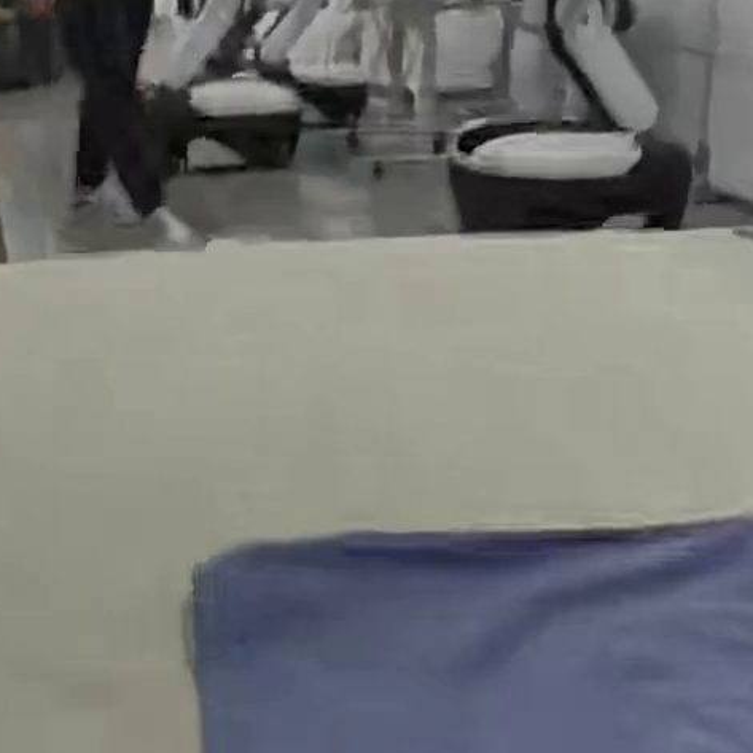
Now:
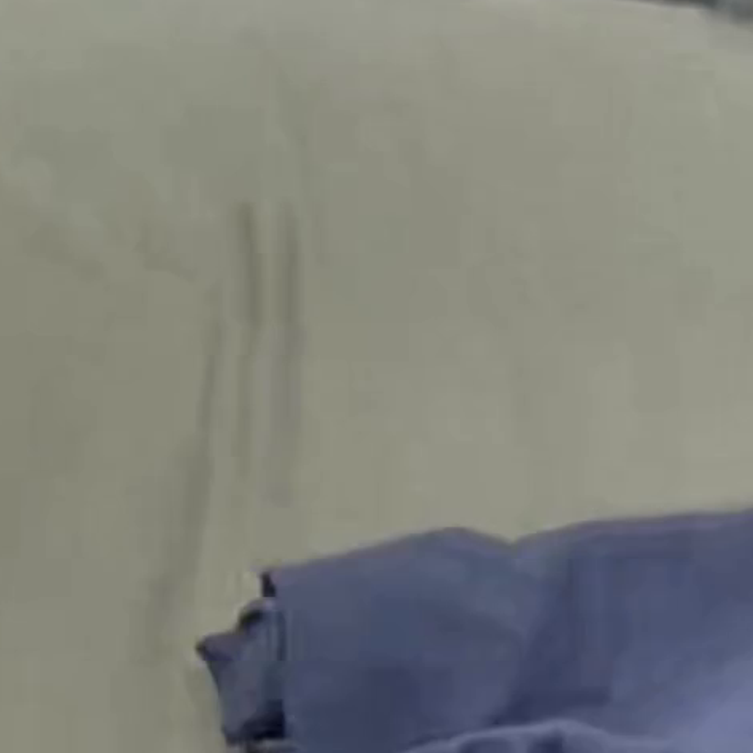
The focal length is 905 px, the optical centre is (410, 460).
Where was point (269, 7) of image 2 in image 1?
[273, 339]
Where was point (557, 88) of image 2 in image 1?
[637, 440]
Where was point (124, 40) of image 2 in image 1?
[106, 424]
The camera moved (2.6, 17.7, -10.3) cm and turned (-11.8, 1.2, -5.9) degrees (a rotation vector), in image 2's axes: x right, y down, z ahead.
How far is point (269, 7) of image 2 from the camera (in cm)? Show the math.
Same point in image 1: (273, 339)
Lens distortion: too large to triangulate
Depth by eye ≈ 79.1 cm
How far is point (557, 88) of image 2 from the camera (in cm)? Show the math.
Same point in image 1: (637, 440)
Lens distortion: too large to triangulate
Depth by eye ≈ 67.1 cm
